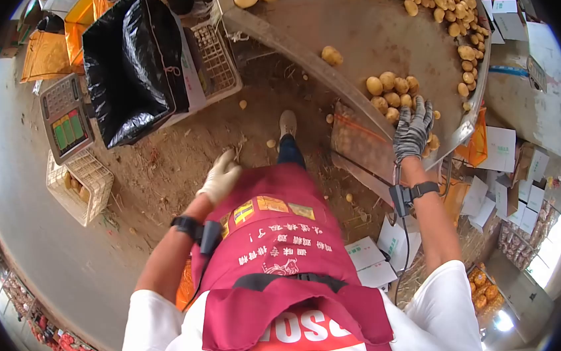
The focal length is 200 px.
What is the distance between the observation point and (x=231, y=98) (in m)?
1.00

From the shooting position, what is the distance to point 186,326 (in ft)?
0.58

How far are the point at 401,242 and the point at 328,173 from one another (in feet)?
2.47

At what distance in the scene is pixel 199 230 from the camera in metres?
0.36

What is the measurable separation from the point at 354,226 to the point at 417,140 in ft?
3.79

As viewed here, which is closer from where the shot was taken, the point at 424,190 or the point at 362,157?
the point at 424,190

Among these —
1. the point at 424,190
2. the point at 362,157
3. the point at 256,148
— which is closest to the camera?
the point at 424,190

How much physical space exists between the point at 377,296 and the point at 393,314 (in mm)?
36

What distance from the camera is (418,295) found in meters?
0.23

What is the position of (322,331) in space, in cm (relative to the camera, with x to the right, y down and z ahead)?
(4.3, 15.7, 15.7)

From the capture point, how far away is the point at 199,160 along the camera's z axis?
1.11 m

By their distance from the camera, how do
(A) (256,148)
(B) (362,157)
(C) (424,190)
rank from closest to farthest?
(C) (424,190)
(B) (362,157)
(A) (256,148)

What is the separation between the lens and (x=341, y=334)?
151 millimetres

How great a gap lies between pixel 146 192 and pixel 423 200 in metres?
1.44

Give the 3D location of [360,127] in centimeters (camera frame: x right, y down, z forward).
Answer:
(37.0, -22.3, 87.6)

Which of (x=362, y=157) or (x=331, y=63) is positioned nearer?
(x=331, y=63)

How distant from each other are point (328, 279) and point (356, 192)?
1.13 metres

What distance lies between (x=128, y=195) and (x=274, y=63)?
127.3 centimetres

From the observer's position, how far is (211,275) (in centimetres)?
30.3

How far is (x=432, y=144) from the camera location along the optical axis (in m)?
0.45

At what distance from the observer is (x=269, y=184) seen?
1.969ft

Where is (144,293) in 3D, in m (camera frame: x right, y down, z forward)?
(-0.193, 0.166, 0.204)
